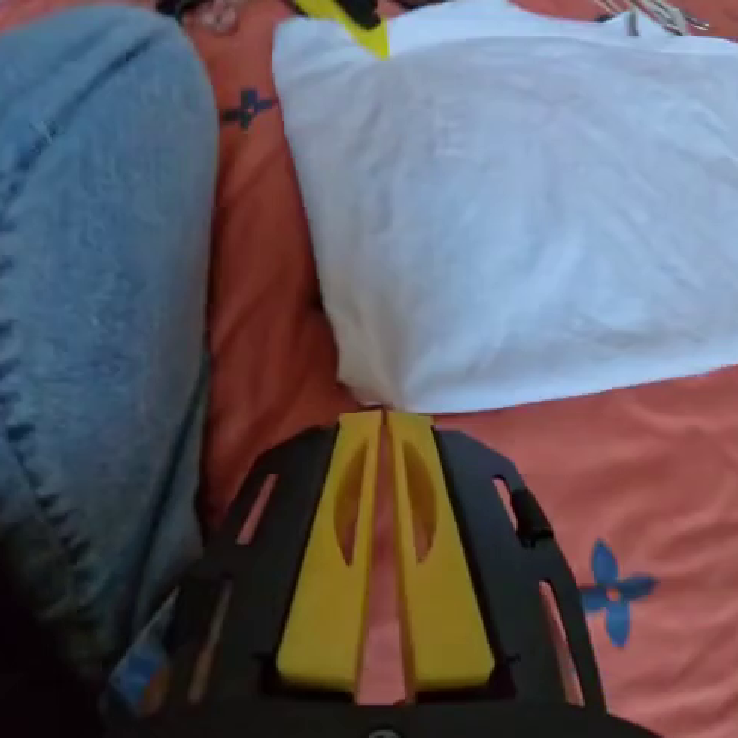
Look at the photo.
<question>How much distance separates the camera from the point at (643, 435)? In cm, please. Tell me briefly.</question>
<answer>Around 20.3 centimeters.</answer>
<question>Quick check: how far is the point at (345, 255) from the point at (550, 75)? In cm, please. Tell me briefly.</question>
<answer>It's about 27.1 centimeters.</answer>
<question>Can you estimate how far the point at (169, 309) is from the point at (674, 81)? In cm, please. Tell me briefly.</question>
<answer>approx 49.7 centimeters</answer>
<question>Any idea how far the point at (321, 271) is from the point at (643, 435)? In cm, please. Tell me briefly.</question>
<answer>Somewhere around 19.9 centimeters.</answer>
<question>How much further from the camera does the point at (550, 75) appear to be than the point at (345, 255)? In cm, please. Tell me briefly.</question>
<answer>It's 7.7 centimeters deeper.</answer>
<question>Is the point at (169, 309) farther from the camera than the point at (321, 271), or is it the other way around? Tell me briefly.</question>
<answer>The point at (321, 271) is farther.</answer>
